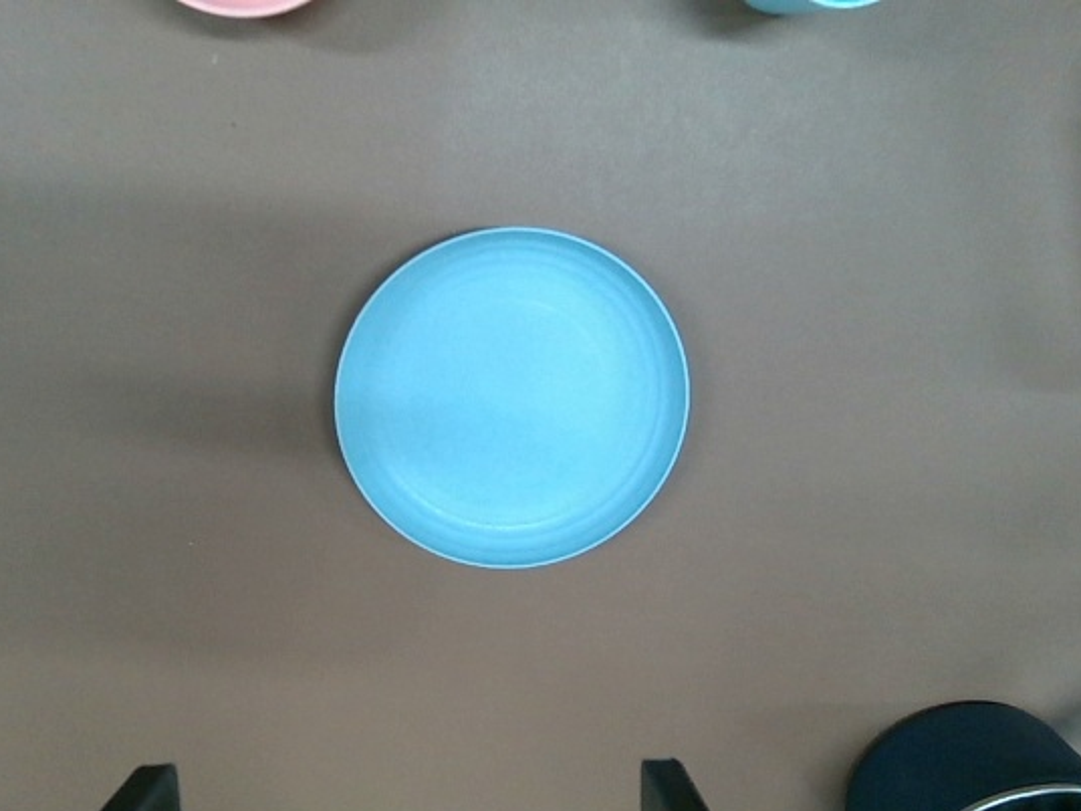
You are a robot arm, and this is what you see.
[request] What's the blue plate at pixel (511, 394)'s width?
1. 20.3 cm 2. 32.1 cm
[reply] 1. 20.3 cm
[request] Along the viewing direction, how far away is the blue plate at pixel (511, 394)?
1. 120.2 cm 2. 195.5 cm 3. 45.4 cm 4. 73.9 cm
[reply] 3. 45.4 cm
